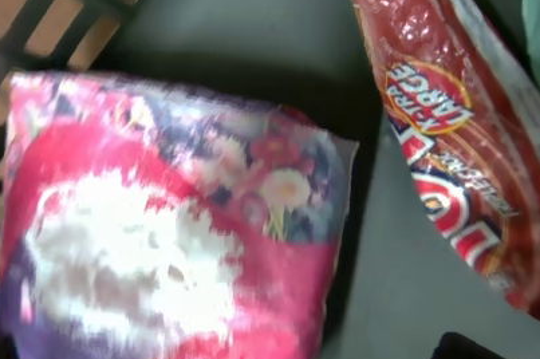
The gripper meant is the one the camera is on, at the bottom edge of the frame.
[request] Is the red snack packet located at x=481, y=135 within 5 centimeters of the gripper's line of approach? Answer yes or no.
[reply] No.
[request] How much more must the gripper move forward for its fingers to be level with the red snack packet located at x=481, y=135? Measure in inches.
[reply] 2.8
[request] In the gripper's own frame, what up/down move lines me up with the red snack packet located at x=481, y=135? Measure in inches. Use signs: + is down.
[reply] -1.1
